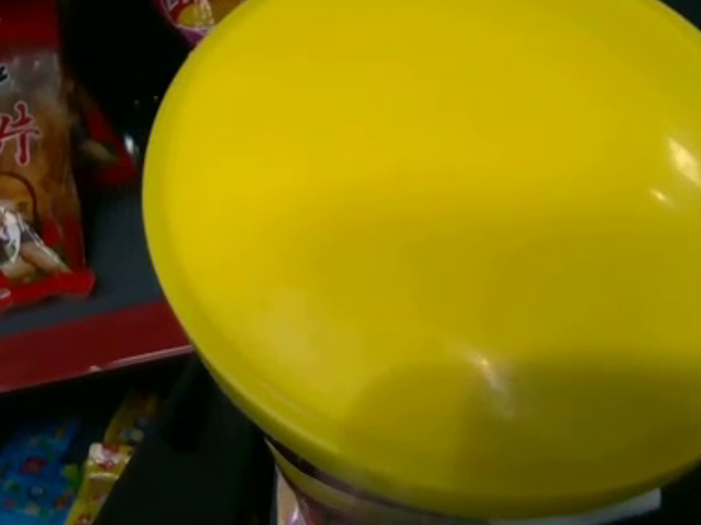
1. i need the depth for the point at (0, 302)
45.4 cm.
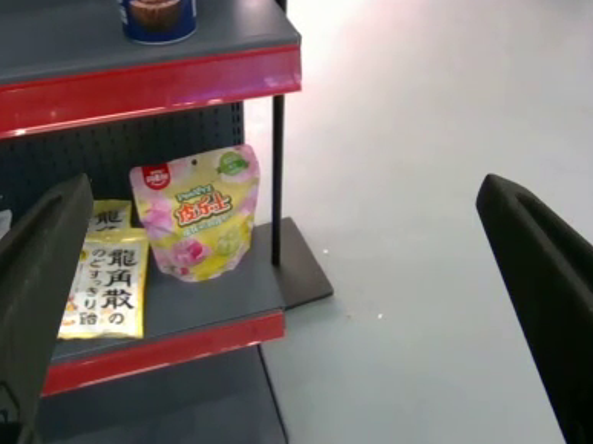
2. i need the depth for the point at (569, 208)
185.3 cm.
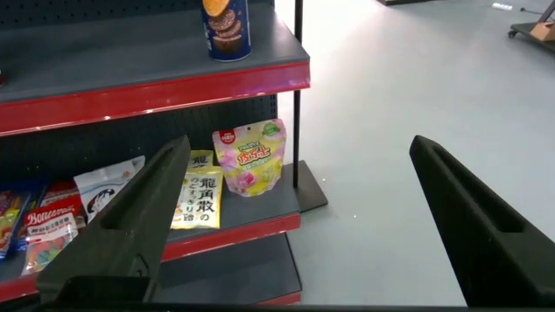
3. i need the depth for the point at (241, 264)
108.5 cm.
